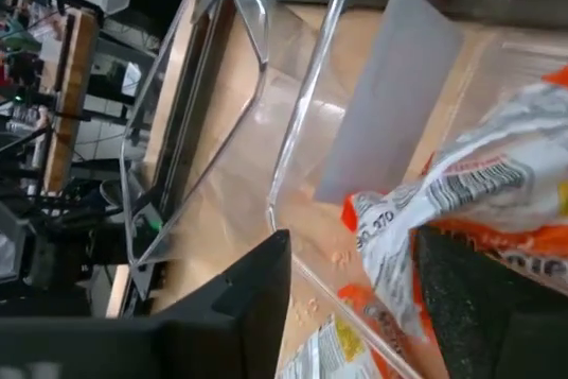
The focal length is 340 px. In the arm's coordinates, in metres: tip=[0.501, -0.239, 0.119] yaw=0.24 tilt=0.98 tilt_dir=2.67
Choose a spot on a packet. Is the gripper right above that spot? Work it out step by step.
Packet: pixel (539, 184)
Spot straight below the gripper: (386, 248)
Offset right in the picture ≈ 0.046 m
Offset up in the picture ≈ 0.018 m
Picture right, in the arm's axes = (cos(yaw), sin(yaw)) = (cos(0.24), sin(0.24)) = (0.971, 0.238)
Picture up, in the arm's axes = (-sin(yaw), cos(yaw)) = (-0.238, 0.971)
Move = offset right * picture right + offset up * picture up = 0.046 * (0.971, 0.238) + 0.018 * (-0.238, 0.971) = (0.040, 0.028) m
Goal = tip + move = (0.501, -0.239) + (0.040, 0.028) = (0.541, -0.211) m
Distance to move = sqrt(0.040^2 + 0.028^2) = 0.049 m
Lined up (within 0.02 m)? 0.049 >= 0.02, so no
